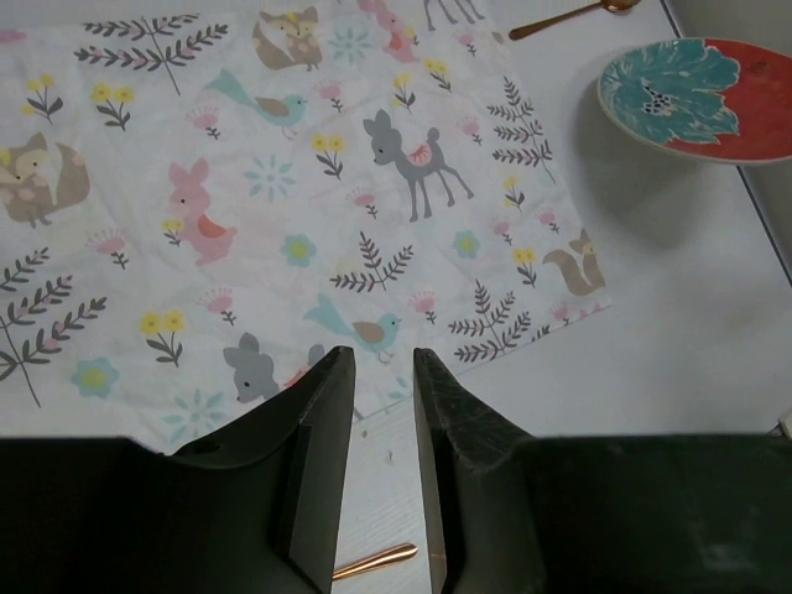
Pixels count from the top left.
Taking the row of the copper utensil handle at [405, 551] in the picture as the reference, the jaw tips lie above it.
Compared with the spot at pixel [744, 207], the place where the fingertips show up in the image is lower.
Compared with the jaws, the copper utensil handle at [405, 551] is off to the right.
